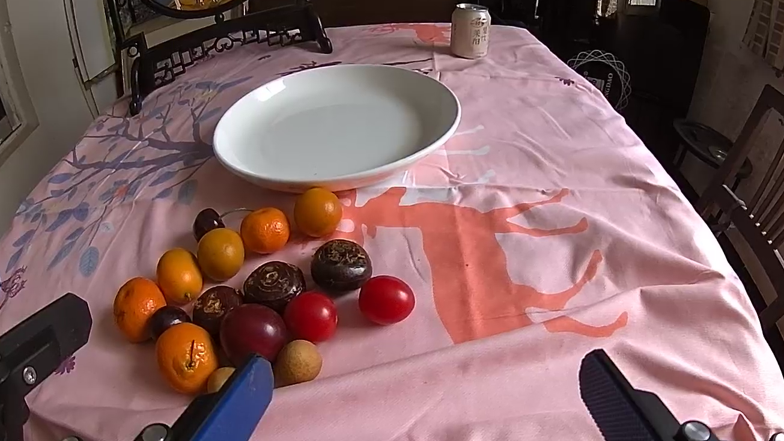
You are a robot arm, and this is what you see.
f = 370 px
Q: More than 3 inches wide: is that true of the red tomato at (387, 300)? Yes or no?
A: no
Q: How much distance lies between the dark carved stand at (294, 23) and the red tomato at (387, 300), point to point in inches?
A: 25.1 inches
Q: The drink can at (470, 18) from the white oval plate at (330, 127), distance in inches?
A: 12.9 inches
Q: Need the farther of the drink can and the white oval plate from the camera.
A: the drink can
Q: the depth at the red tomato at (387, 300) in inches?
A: 8.5 inches
